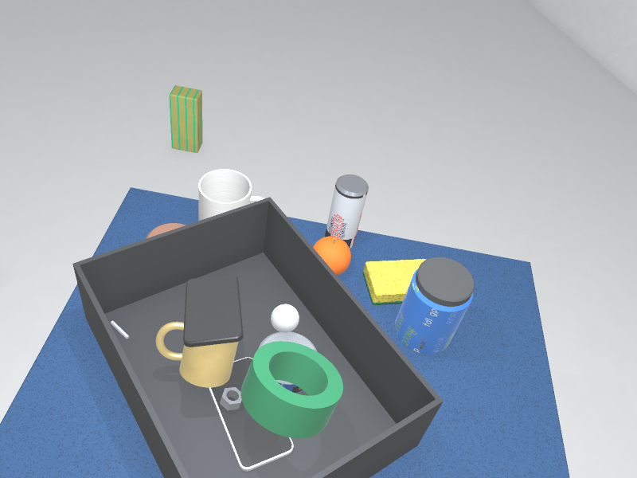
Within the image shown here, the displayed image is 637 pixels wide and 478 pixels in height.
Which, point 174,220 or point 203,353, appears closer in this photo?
point 203,353

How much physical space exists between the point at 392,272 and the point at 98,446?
1.640 ft

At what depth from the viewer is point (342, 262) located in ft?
3.06

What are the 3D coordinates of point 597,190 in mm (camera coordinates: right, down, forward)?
(1209, -209, 2533)

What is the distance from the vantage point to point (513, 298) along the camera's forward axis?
3.249 feet

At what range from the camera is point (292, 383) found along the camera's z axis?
760 mm

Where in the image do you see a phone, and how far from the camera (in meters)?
(212, 311), 0.747 meters

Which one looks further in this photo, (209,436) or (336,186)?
(336,186)

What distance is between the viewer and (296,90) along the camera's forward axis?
276.1 centimetres

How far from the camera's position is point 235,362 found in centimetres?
81.8

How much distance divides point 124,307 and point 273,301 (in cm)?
22.2

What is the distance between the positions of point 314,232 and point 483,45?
2.75 m

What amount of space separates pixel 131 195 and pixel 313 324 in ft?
1.34

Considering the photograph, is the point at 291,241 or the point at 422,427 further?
the point at 291,241

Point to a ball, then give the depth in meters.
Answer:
[284,318], 0.802 meters

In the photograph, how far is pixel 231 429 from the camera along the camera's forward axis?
0.75 meters

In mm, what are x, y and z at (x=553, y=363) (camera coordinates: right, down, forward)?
(745, 395, 1852)

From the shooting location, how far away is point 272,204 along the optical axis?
894 mm

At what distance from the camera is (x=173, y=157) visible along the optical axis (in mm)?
2297
